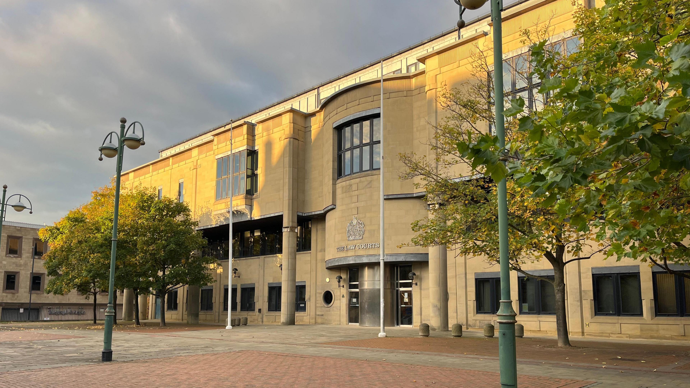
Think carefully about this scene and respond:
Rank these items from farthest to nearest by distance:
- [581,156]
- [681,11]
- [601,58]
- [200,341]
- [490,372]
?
[200,341] → [490,372] → [681,11] → [601,58] → [581,156]

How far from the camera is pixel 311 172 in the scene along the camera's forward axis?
4366 cm

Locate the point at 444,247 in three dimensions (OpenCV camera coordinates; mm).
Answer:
(5855, 3109, 32375)

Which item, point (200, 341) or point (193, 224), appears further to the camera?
point (193, 224)

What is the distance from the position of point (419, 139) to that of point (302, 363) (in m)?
21.4

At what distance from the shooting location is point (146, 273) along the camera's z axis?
39938mm

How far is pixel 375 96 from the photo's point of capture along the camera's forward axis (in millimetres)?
37156

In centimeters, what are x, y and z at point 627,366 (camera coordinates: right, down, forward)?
(774, 473, 1513)

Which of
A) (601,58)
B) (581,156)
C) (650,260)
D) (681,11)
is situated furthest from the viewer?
(650,260)

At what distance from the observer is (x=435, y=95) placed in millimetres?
34125

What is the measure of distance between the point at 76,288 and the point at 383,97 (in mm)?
29837

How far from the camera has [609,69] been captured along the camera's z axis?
1555 cm

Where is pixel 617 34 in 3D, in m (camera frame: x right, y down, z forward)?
(6.77, -3.97, 13.73)

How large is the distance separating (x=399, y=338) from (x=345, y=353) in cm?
755

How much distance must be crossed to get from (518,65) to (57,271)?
4111 cm

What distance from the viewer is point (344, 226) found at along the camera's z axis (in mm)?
38000

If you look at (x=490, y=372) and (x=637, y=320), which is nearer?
(x=490, y=372)

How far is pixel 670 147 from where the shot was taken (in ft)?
18.7

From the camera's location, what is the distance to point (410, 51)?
47062 mm

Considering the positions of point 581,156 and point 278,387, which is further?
point 278,387

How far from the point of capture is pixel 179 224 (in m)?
42.0

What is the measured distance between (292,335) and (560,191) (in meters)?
24.3

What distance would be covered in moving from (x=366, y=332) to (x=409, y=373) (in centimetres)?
1746
